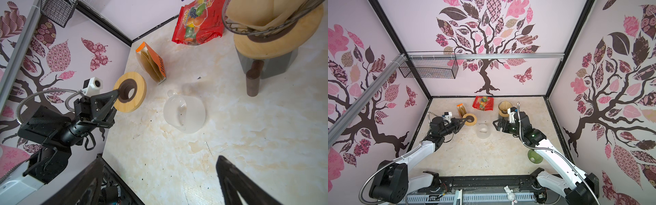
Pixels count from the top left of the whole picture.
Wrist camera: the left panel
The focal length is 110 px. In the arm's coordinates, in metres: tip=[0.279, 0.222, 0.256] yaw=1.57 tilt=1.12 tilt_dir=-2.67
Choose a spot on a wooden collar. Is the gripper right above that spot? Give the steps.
Wooden collar: at (276, 47)
Where the gripper would land: (233, 159)
Offset right in the picture ≈ 0.119 m
Offset up in the picture ≈ 0.137 m
Picture right, in the arm's axes = (cos(yaw), sin(yaw)) = (cos(1.57), sin(1.57)) = (0.001, 1.000)
Picture up, in the arm's axes = (-sin(yaw), cos(yaw)) = (-1.000, 0.001)
Move = offset right * picture right + offset up * picture up = 0.119 * (0.001, 1.000) + 0.137 * (-1.000, 0.001) = (-0.137, 0.119) m
Goal = tip + move = (0.279, 0.222) + (-0.137, 0.119) = (0.142, 0.341) m
Distance to move = sqrt((-0.137)^2 + 0.119^2) = 0.181 m
Lined up (within 0.02 m)? 0.181 >= 0.02, so no
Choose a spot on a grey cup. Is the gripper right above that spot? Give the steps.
Grey cup: at (276, 66)
Where the gripper would land: (233, 159)
Offset right in the picture ≈ 0.121 m
Offset up in the picture ≈ 0.144 m
Picture right, in the arm's axes = (cos(yaw), sin(yaw)) = (cos(1.57), sin(1.57)) = (0.001, 1.000)
Picture up, in the arm's axes = (-sin(yaw), cos(yaw)) = (-1.000, 0.001)
Move = offset right * picture right + offset up * picture up = 0.121 * (0.001, 1.000) + 0.144 * (-1.000, 0.001) = (-0.144, 0.121) m
Goal = tip + move = (0.279, 0.222) + (-0.144, 0.121) = (0.135, 0.343) m
Distance to move = sqrt((-0.144)^2 + 0.121^2) = 0.188 m
Lined up (within 0.02 m)? 0.188 >= 0.02, so no
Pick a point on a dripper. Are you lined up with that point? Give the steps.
Dripper: at (235, 29)
Where the gripper would land: (233, 159)
Offset right in the picture ≈ 0.081 m
Offset up in the picture ≈ 0.153 m
Picture right, in the arm's axes = (cos(yaw), sin(yaw)) = (cos(1.57), sin(1.57)) = (0.001, 1.000)
Picture up, in the arm's axes = (-sin(yaw), cos(yaw)) = (-1.000, 0.001)
Move = offset right * picture right + offset up * picture up = 0.081 * (0.001, 1.000) + 0.153 * (-1.000, 0.001) = (-0.153, 0.081) m
Goal = tip + move = (0.279, 0.222) + (-0.153, 0.081) = (0.126, 0.303) m
Distance to move = sqrt((-0.153)^2 + 0.081^2) = 0.173 m
Lined up (within 0.02 m)? 0.173 >= 0.02, so no
